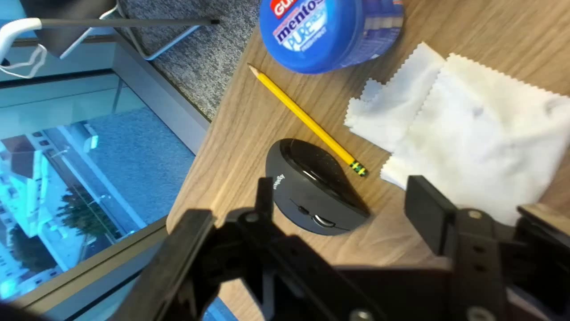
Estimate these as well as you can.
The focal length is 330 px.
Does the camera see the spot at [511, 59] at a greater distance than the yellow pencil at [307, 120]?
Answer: Nope.
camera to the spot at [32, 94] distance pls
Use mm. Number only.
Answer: 1335
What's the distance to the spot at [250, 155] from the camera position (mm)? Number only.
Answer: 346
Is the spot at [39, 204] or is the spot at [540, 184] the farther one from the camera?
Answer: spot at [39, 204]
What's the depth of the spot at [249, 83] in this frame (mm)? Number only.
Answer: 316
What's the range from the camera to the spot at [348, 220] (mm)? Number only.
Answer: 285
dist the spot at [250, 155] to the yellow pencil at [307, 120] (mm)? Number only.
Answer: 84
